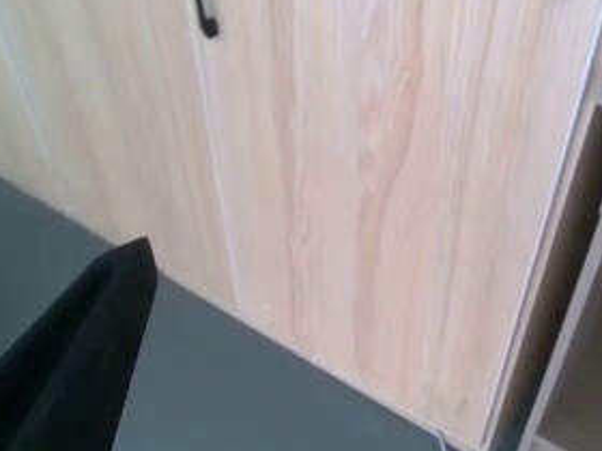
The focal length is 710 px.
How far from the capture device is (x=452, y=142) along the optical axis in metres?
0.703

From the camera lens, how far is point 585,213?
0.742 metres

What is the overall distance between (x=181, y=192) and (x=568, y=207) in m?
0.576

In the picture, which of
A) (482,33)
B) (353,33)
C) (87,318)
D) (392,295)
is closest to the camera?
(87,318)

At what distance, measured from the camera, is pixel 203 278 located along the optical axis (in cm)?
119.0

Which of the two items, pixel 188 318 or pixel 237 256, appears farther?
pixel 188 318

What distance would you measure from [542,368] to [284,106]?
514mm

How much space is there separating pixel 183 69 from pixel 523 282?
47.3 cm

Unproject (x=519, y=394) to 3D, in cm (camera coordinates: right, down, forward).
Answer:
(31.1, 23.8, 96.2)

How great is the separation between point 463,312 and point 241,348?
1.647 feet

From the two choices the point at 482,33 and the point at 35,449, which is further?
the point at 482,33

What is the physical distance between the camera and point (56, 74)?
108.2cm

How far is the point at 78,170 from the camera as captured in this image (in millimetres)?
1232

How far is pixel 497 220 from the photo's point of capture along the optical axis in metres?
0.726

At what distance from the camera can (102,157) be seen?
1147mm

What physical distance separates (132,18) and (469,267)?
497 mm

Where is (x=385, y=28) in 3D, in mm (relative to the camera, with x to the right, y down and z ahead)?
(83, -181, 674)

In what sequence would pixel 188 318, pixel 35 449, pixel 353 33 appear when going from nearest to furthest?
pixel 35 449
pixel 353 33
pixel 188 318

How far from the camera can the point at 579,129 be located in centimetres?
61.2

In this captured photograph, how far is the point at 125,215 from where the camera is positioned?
1.227 meters

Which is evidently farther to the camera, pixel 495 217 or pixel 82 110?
pixel 82 110

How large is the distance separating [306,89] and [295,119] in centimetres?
4.9

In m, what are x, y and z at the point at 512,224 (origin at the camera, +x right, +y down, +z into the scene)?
(0.220, 0.000, 0.715)
